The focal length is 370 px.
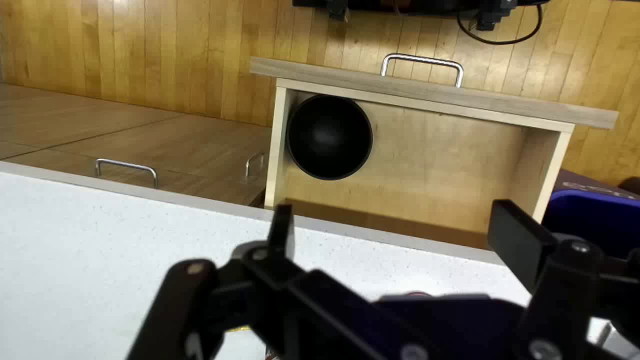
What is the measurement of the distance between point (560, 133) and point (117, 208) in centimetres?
56.6

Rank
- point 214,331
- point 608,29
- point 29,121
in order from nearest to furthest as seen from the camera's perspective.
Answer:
point 214,331
point 29,121
point 608,29

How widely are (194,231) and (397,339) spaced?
1.424 feet

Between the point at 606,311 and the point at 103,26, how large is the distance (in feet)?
5.05

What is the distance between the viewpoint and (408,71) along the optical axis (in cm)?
116.5

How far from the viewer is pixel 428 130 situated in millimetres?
557

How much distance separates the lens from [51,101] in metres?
1.17

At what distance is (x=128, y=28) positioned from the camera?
1.26 m

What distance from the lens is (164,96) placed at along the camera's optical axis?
1309 mm

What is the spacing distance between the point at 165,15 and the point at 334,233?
3.721 feet

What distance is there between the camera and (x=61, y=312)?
1.731 ft

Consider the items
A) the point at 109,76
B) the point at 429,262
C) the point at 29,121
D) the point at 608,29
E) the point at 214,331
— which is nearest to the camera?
the point at 214,331

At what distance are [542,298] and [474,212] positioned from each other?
52.1 centimetres

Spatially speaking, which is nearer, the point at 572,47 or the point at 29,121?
the point at 29,121

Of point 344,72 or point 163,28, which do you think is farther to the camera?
point 163,28

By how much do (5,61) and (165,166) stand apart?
3.734 ft

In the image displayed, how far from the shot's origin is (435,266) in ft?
1.43

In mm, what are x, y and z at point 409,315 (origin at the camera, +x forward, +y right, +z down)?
(90, 21, 33)

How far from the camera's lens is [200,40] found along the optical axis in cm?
123.7

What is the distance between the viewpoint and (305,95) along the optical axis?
1.691ft

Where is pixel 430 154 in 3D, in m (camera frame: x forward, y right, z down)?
(0.566, 0.167, -0.039)

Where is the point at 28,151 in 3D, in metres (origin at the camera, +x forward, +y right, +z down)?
(0.694, -0.555, -0.053)

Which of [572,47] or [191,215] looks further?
[572,47]
